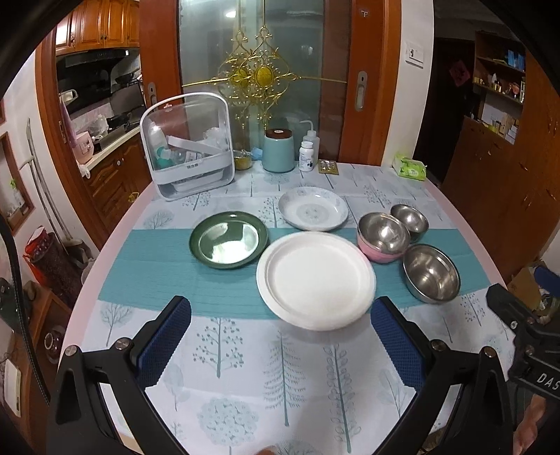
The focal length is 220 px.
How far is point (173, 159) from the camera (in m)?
0.508
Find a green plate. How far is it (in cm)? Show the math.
Location: (228, 239)
Endpoints: (190, 249), (267, 231)
Size in the image = √((267 − 190)² + (249 − 231)²) = 79 px
Physical size ≈ 17.3 cm
Depth = focal length × physical size ÷ size in the image = 220 × 17.3 ÷ 79 = 48.2 cm
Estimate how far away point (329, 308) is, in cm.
35.7
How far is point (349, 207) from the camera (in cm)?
57.8
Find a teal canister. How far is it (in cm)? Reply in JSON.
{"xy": [279, 158], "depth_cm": 67.1}
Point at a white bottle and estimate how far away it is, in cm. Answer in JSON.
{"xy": [306, 151], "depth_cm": 67.1}
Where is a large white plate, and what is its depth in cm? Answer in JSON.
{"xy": [315, 280], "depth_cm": 40.4}
